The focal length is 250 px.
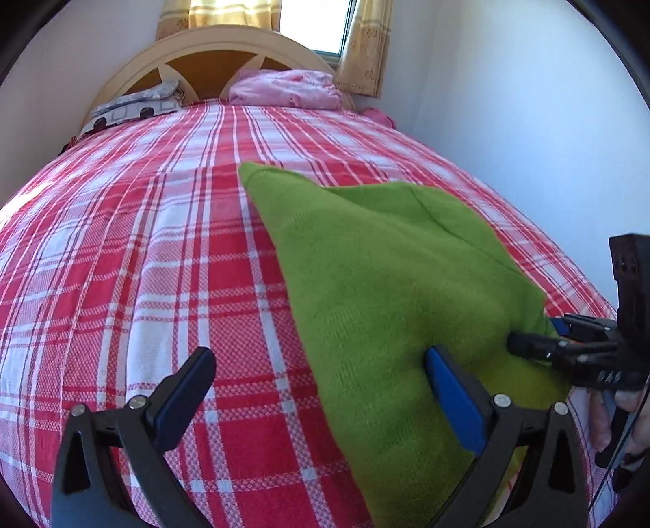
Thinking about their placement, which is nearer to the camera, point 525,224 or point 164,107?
point 525,224

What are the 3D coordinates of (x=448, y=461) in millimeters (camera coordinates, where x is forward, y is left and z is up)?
(74, -56, -79)

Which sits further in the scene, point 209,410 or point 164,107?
point 164,107

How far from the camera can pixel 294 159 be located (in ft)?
1.177

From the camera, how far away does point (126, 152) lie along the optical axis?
391mm

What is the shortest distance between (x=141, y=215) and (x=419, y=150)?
0.701m

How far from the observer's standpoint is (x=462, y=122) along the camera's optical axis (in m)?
1.246

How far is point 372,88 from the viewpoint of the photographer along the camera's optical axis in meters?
1.263

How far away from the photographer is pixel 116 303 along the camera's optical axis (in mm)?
141

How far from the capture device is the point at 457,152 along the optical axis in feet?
4.535

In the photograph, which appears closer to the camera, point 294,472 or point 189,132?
point 294,472

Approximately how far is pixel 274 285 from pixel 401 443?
0.130m

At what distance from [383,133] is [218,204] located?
27.13 inches

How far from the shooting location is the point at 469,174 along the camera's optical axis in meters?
0.545

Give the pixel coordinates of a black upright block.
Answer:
(631, 276)

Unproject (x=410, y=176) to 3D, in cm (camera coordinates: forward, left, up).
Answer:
(39.9, -16.8, 18.0)

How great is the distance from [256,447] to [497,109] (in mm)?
1798

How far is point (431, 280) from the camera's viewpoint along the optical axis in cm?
13.4
